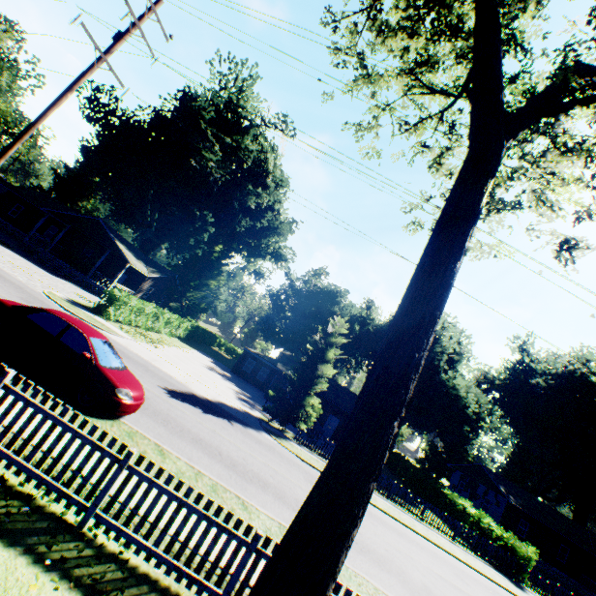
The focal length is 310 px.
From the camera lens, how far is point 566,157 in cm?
716

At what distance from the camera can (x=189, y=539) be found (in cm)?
508

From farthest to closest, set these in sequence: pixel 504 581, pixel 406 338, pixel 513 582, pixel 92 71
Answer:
pixel 513 582, pixel 504 581, pixel 92 71, pixel 406 338

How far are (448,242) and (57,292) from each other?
24.6m

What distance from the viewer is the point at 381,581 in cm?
915

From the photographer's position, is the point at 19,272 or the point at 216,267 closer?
the point at 19,272

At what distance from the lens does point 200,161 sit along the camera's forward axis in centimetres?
3484

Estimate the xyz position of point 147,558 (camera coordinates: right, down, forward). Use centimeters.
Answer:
(-239, 414, 499)

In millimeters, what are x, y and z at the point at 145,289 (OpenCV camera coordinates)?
(-18580, -1018, 38016)

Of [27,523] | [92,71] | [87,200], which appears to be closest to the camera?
[27,523]

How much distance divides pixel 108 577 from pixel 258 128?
41837mm

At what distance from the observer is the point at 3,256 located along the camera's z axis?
72.1 feet

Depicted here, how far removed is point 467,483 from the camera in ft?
133

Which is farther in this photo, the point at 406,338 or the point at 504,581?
the point at 504,581

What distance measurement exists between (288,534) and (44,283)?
2585cm

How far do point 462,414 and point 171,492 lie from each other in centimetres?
3685

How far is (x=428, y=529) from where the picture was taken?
62.8ft

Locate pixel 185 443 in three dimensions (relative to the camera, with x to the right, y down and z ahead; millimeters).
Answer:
(-3713, 4798, 10307)

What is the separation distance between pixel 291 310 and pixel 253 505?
176 ft

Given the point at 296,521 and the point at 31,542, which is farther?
the point at 31,542

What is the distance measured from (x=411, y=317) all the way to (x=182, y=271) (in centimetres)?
4448

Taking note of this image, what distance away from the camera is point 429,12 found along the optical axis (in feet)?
27.5

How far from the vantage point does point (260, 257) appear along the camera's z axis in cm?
5155
